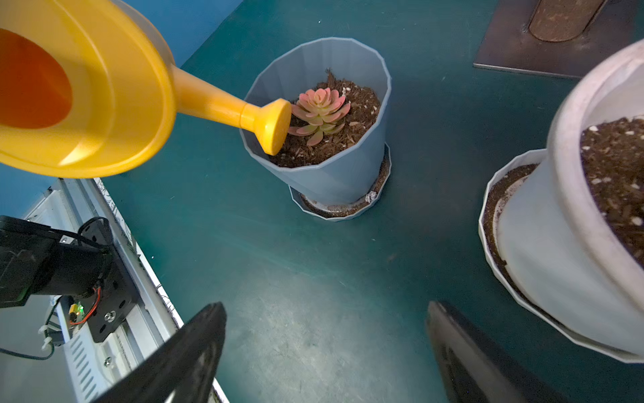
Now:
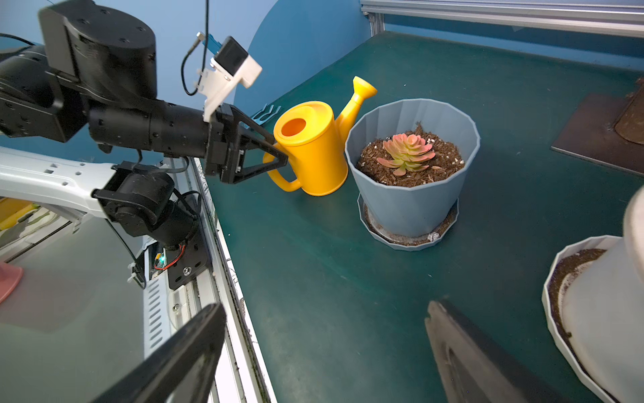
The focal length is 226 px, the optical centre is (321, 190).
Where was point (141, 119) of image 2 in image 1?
moved
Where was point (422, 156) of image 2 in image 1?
[335, 113]
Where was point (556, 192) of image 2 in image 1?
[482, 114]
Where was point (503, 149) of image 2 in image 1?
[428, 77]
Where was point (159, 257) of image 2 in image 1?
[75, 309]
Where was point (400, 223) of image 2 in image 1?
[329, 196]
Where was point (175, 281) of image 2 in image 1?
[100, 331]
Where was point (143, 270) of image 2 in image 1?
[60, 329]
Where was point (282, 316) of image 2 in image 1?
[231, 331]
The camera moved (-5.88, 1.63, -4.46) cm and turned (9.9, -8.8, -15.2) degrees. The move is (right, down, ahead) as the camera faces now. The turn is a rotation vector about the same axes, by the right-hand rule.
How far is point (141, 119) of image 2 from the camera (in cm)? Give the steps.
Match in image 1: it moved, so can't triangulate
Estimated depth ≈ 24.4 cm
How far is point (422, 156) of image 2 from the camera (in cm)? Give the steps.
Match in image 1: (335, 113)
Lens distortion: small
With the camera's turn undone = (335, 113) rotated by (-9.9, 8.8, 15.2) degrees = (383, 163)
Disparity in x = 383 - 422 = -39 px
Pixels from centre = 383 - 321 = 62 px
Depth = (focal length × move right - pixels from centre × move ahead) / disparity = (226 × (-5.88) - 62 × (-4.46)) / (-39) = (-1328.88 - (-276.52)) / (-39) = -1052.36 / (-39) = 27.0 cm
